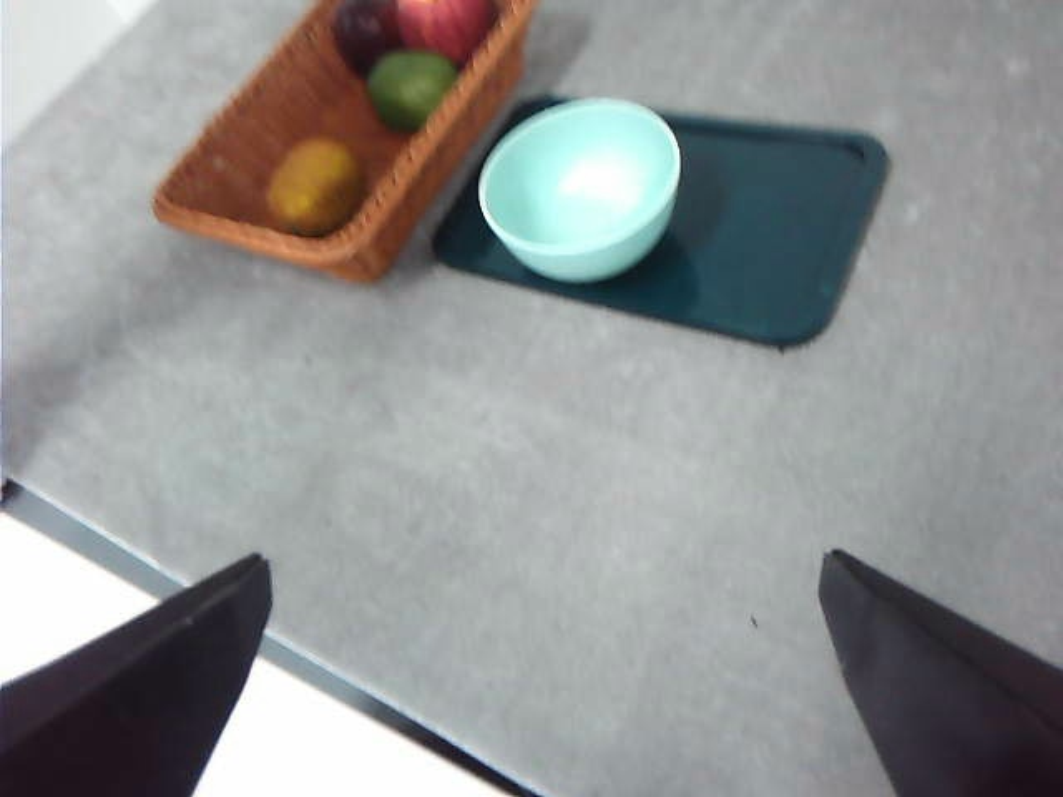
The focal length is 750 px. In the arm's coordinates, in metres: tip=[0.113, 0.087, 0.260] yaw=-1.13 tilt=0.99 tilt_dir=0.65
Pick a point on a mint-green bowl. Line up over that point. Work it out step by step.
Mint-green bowl: at (582, 181)
Spot straight below the gripper: (716, 778)
Error right in the picture ≈ -0.042 m
Error up in the picture ≈ 0.352 m
Picture right, in the arm's axes = (cos(yaw), sin(yaw)) = (cos(-1.13), sin(-1.13)) = (0.427, -0.904)
Picture up, in the arm's axes = (-sin(yaw), cos(yaw)) = (0.904, 0.427)
Move = error right · picture right + error up · picture up = -0.042 · (0.427, -0.904) + 0.352 · (0.904, 0.427) = (0.300, 0.188) m
New position = tip + move = (0.113, 0.087) + (0.300, 0.188) = (0.413, 0.275) m
Distance to move = √(0.300² + 0.188²) = 0.354 m
Lined up to begin with (within 0.02 m)? 0.354 ≥ 0.02, so no
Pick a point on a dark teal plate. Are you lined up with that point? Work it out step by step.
Dark teal plate: at (751, 264)
Spot straight below the gripper: (716, 778)
Error right in the picture ≈ 0.055 m
Error up in the picture ≈ 0.271 m
Picture right, in the arm's axes = (cos(yaw), sin(yaw)) = (cos(-1.13), sin(-1.13)) = (0.427, -0.904)
Picture up, in the arm's axes = (-sin(yaw), cos(yaw)) = (0.904, 0.427)
Move = error right · picture right + error up · picture up = 0.055 · (0.427, -0.904) + 0.271 · (0.904, 0.427) = (0.268, 0.066) m
New position = tip + move = (0.113, 0.087) + (0.268, 0.066) = (0.381, 0.153) m
Distance to move = √(0.268² + 0.066²) = 0.276 m
Lined up (within 0.02 m)? 0.276 ≥ 0.02, so no
